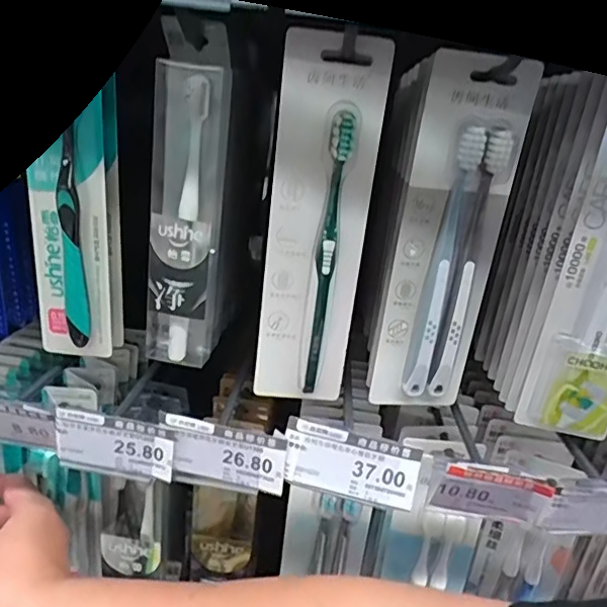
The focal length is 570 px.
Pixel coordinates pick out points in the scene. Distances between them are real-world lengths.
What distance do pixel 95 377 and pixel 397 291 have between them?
27.7cm

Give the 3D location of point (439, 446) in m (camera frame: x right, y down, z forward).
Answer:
(0.108, 0.113, 0.448)

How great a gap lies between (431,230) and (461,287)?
45 millimetres

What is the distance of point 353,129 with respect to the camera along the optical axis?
33.1 centimetres

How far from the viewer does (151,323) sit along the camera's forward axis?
1.272 ft

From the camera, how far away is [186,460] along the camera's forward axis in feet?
1.210

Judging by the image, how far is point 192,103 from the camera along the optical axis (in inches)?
13.42

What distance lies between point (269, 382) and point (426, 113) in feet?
0.682

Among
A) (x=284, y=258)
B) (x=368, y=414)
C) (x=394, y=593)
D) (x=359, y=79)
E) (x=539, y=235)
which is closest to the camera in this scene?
(x=394, y=593)

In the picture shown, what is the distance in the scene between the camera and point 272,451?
35.6 cm

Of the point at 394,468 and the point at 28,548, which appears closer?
the point at 394,468

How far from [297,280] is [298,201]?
0.172 feet

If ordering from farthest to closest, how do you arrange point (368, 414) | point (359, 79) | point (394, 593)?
point (368, 414) > point (359, 79) > point (394, 593)

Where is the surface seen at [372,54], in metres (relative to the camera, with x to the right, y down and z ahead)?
(0.040, -0.144, 0.326)

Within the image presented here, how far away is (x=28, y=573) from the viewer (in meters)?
0.372

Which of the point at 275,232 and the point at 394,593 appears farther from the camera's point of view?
the point at 275,232

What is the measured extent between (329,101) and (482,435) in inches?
12.92

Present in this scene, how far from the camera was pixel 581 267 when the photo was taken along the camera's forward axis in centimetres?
35.3

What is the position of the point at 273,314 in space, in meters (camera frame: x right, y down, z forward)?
(-0.020, 0.007, 0.387)

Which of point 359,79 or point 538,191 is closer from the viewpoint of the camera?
point 359,79

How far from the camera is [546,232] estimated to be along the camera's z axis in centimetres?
40.0

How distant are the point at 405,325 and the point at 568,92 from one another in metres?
0.188

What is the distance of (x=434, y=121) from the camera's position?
0.344 metres
